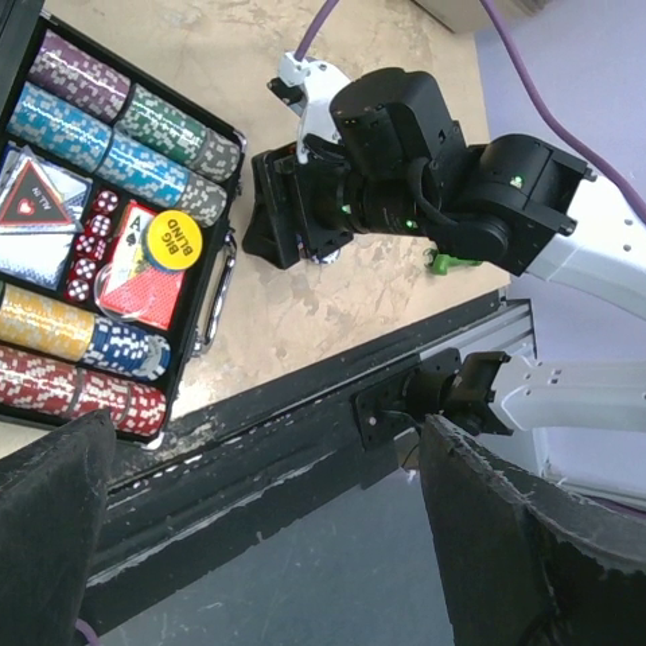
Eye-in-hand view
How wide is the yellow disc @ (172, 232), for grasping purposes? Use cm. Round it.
approximately 5 cm
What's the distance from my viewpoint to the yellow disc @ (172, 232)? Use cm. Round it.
approximately 49 cm
